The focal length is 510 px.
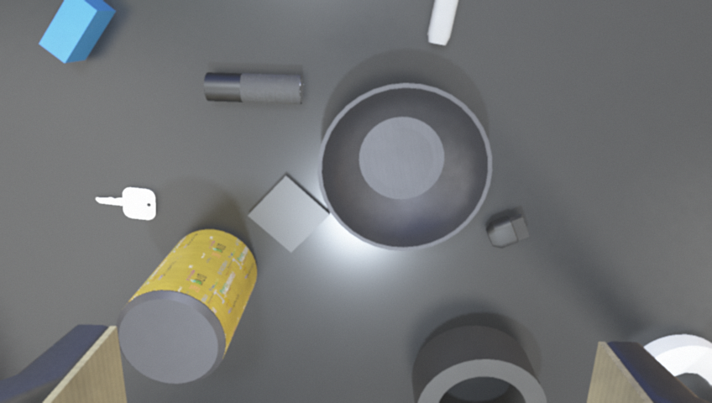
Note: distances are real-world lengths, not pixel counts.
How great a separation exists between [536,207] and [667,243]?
0.116m

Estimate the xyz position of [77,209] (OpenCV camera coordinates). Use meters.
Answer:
(-0.233, 0.007, 0.429)

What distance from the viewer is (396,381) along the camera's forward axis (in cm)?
48.0

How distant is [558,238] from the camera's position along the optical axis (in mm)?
427

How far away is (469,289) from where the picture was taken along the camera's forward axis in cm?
44.5

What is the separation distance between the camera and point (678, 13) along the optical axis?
366 mm

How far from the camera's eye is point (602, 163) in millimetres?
404

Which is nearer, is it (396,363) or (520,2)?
(520,2)

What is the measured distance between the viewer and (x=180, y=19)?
37.6cm

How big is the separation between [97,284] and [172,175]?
12.8 centimetres

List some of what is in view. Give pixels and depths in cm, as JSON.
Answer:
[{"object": "plug", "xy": [442, 21], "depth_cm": 35.8}, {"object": "key", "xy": [135, 202], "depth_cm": 42.2}, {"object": "tile", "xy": [289, 213], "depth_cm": 42.0}, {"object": "bowl", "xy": [405, 167], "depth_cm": 40.5}, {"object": "block", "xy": [76, 28], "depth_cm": 35.3}, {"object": "battery", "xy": [253, 88], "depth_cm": 37.1}]

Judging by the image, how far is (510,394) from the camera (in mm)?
470

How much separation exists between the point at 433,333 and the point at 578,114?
0.222m

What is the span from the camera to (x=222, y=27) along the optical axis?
0.377 metres

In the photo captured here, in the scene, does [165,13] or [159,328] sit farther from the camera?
[165,13]

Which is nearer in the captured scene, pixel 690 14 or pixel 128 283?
pixel 690 14

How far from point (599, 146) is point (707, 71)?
90 mm

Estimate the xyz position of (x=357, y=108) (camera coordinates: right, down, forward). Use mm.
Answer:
(1, -66, 367)
